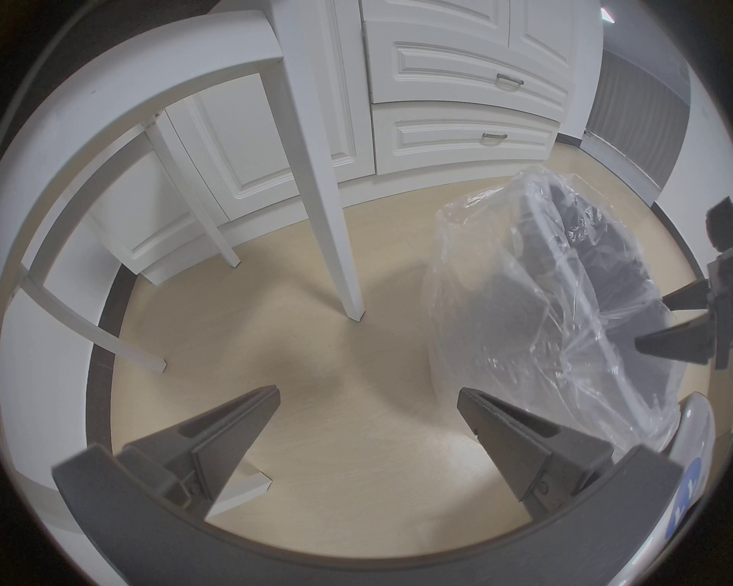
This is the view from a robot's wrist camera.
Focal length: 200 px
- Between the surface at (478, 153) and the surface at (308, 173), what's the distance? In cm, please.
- 62.9cm
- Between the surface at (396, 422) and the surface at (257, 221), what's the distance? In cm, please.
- 55.2cm
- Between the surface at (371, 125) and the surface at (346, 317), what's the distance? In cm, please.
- 43.1cm
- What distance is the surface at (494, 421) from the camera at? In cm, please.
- 5.9cm
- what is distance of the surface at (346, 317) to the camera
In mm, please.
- 361mm
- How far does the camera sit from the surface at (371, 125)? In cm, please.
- 36.6cm
